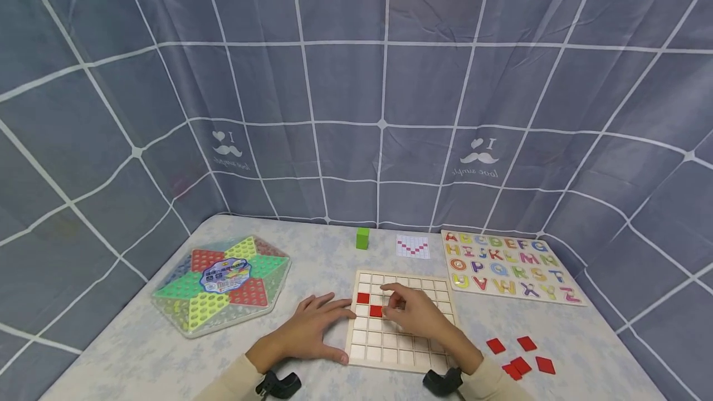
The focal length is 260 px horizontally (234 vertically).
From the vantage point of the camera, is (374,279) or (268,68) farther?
(374,279)

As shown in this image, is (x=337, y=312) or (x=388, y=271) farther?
(x=388, y=271)

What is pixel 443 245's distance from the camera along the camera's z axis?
0.727 meters

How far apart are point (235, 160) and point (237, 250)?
10.02 inches

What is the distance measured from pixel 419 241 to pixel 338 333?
13.71 inches

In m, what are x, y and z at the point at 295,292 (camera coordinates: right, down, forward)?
(-0.143, 0.227, 0.581)

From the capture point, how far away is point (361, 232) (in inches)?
26.73

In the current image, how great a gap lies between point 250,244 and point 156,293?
213mm

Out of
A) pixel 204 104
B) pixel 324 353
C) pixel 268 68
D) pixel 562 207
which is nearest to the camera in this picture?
pixel 324 353

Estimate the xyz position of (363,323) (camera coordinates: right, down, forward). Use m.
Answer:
(0.007, 0.276, 0.527)

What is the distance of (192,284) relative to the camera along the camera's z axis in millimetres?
573

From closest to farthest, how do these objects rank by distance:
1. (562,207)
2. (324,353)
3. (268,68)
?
(324,353) → (268,68) → (562,207)

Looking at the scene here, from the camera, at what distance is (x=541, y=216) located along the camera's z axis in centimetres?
70.9

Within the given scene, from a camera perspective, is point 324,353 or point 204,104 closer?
point 324,353

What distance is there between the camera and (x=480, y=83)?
50.6cm

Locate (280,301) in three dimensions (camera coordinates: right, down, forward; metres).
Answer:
(-0.169, 0.241, 0.559)

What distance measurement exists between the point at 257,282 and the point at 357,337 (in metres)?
0.254

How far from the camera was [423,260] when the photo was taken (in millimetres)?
680

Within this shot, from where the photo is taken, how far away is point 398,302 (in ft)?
1.804

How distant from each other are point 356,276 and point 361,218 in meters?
0.204

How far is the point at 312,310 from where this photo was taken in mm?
516

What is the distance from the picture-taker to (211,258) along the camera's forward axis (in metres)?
0.639

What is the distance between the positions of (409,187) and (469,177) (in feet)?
0.505
